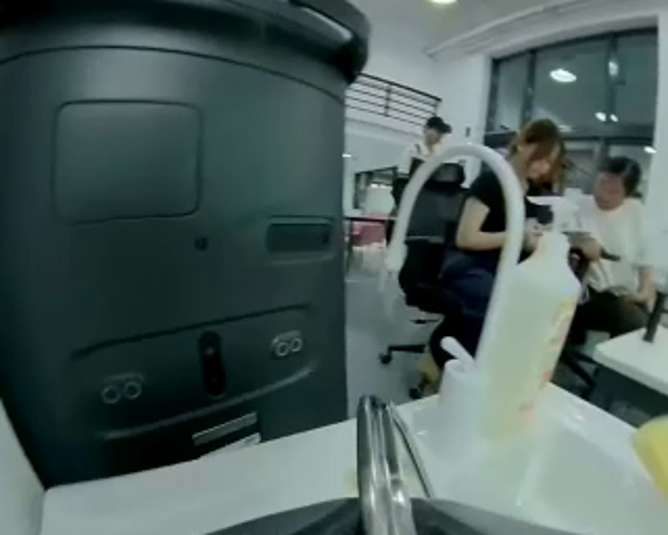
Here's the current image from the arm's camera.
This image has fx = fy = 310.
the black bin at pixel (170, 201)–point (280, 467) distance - 31.2 cm
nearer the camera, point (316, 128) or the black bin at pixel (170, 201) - the black bin at pixel (170, 201)
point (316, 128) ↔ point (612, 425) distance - 63.5 cm
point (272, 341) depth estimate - 44.8 cm
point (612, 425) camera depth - 32.9 cm
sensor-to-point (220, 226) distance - 38.3 cm
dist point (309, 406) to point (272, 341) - 14.9 cm
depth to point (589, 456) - 29.4 cm
